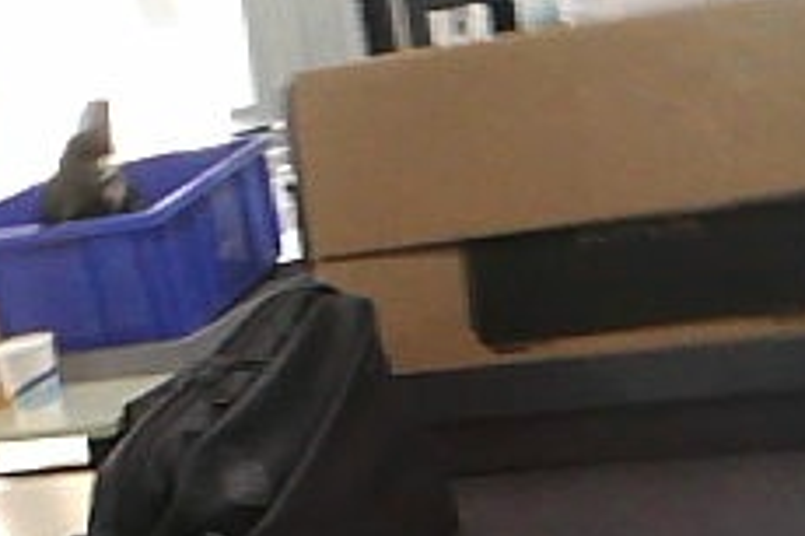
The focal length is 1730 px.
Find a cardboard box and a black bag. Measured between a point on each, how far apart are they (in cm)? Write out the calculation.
Cardboard box: pixel (771, 162), depth ~ 111.3 cm
Black bag: pixel (274, 506), depth ~ 91.8 cm
Offset across the image ~ 37.3 cm
Depth offset = 111.3 - 91.8 = 19.5 cm
Total distance = sqrt(offset across the image**2 + depth offset**2) = sqrt(37.3**2 + 19.5**2) = 42.1 cm
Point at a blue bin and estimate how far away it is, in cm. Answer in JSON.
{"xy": [134, 278], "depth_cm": 190.7}
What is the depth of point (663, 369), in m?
1.164
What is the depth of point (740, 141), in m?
1.116
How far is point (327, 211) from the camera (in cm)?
120.3
